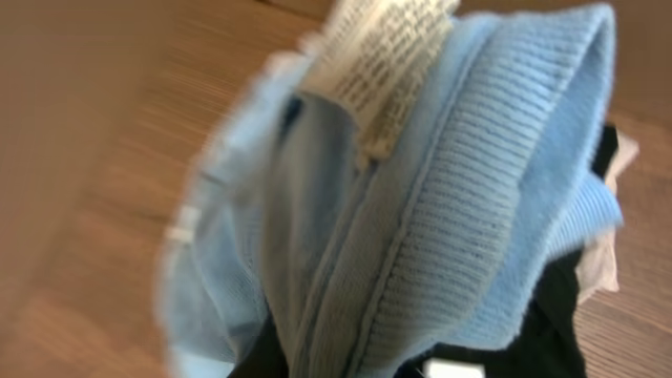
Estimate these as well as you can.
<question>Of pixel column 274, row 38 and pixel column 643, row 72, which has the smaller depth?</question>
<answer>pixel column 643, row 72</answer>
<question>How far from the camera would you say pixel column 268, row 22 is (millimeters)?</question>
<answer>about 377 millimeters</answer>
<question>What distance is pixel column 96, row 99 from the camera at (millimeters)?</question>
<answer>about 361 millimeters</answer>
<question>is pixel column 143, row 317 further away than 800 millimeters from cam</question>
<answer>nope</answer>
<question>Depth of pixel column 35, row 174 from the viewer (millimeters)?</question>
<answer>about 338 millimeters</answer>
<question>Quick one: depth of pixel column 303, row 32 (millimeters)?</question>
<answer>about 366 millimeters</answer>
